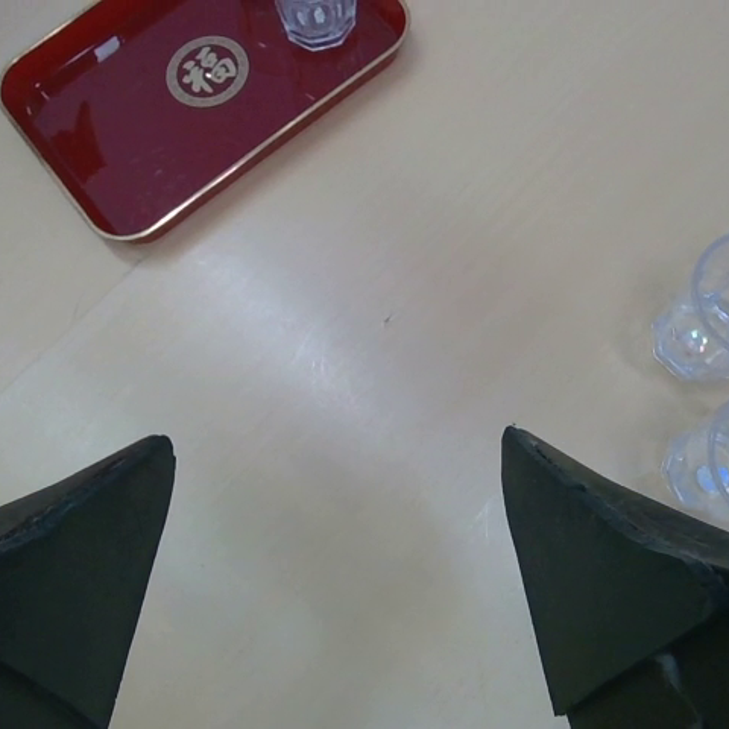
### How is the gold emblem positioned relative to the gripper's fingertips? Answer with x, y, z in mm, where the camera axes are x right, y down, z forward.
(-91, -218, 244)

